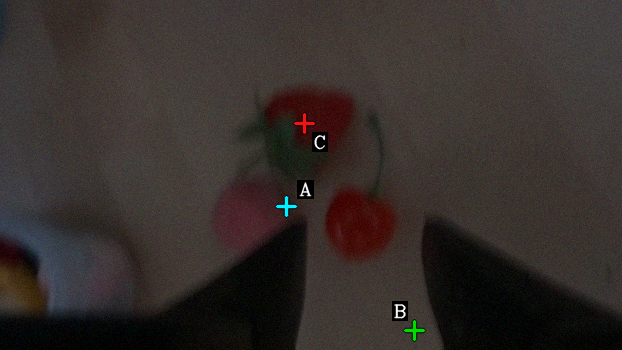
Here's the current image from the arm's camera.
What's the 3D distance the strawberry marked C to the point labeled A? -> about 0.037 metres
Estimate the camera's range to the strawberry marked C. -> about 0.140 metres
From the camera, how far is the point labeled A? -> about 0.161 metres
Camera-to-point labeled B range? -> about 0.149 metres
